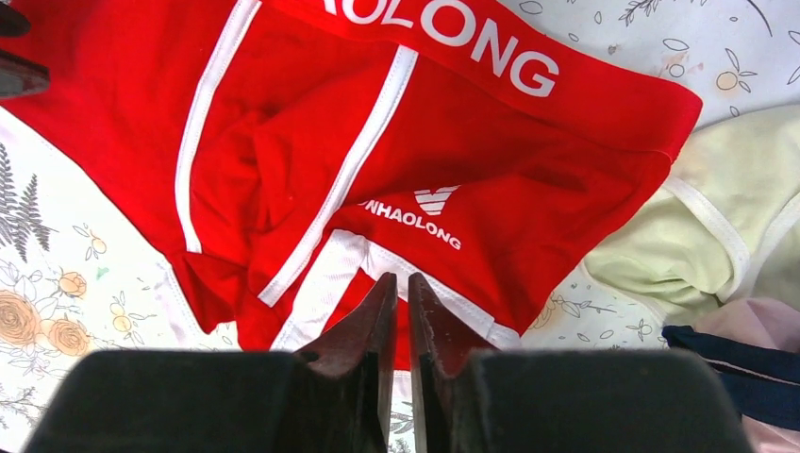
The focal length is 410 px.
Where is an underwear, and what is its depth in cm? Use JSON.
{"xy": [325, 142], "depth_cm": 19.4}
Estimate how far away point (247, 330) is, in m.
0.22
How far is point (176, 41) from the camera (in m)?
0.21
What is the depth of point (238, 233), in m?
0.22
